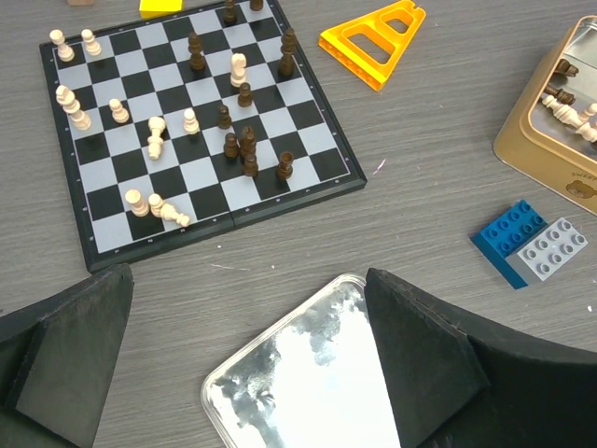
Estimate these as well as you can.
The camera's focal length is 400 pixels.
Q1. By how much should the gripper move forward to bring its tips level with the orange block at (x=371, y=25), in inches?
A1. 16.3 in

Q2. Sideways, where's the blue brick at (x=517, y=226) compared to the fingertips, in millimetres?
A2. Right by 261 mm

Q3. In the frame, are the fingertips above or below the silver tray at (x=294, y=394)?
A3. Above

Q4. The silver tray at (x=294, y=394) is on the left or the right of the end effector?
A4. Right

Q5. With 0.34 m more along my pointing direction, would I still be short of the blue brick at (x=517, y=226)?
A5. Nope

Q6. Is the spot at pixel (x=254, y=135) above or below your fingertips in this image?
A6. Above

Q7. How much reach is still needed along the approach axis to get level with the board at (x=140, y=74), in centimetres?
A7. 33.2 cm

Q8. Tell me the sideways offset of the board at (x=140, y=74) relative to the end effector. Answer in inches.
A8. Left by 4.8 in

